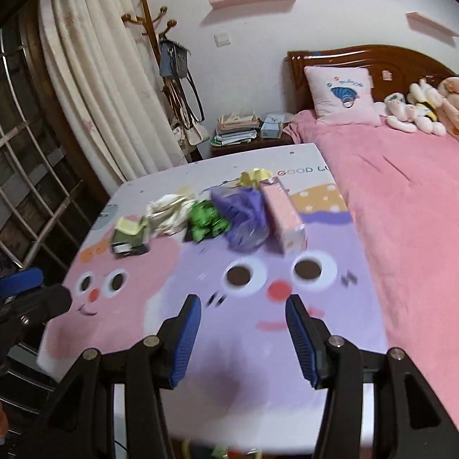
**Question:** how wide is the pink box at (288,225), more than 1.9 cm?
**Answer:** yep

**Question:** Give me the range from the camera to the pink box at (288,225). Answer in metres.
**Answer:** 0.288 m

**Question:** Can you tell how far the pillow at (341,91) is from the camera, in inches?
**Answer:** 32.4 in

